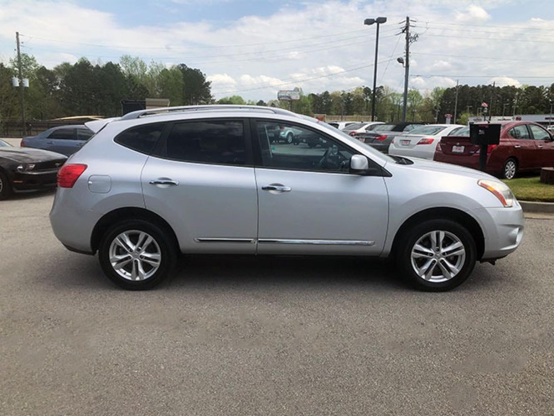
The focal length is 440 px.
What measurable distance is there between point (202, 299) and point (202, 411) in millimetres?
1661

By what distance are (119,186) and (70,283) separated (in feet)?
4.20

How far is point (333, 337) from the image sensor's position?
3.50 m

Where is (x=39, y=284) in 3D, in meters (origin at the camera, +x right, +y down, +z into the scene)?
(-2.49, 0.80, 4.63)

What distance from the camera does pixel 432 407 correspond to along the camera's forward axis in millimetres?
2660

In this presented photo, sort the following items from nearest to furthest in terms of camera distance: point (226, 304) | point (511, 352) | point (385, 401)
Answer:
point (385, 401), point (511, 352), point (226, 304)

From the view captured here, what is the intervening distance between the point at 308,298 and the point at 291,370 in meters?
1.24

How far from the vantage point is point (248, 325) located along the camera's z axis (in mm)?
3701

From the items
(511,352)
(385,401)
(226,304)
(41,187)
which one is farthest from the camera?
(41,187)

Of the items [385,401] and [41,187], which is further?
[41,187]

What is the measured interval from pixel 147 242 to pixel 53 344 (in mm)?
1258

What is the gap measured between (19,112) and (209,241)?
64439 mm

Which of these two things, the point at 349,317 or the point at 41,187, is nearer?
the point at 349,317

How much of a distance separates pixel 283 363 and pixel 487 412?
52.1 inches

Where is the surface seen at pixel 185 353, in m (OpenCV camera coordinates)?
(-0.68, 1.07, 3.27)

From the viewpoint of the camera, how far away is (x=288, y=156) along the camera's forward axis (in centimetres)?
432

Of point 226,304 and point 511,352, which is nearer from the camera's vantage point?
point 511,352

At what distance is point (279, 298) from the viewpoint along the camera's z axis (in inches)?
167

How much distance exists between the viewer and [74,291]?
4422 millimetres

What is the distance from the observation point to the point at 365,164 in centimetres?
414

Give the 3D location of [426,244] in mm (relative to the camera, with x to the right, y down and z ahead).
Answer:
(1465, 353, 4328)

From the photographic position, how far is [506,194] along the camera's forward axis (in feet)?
14.6

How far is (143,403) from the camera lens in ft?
8.80
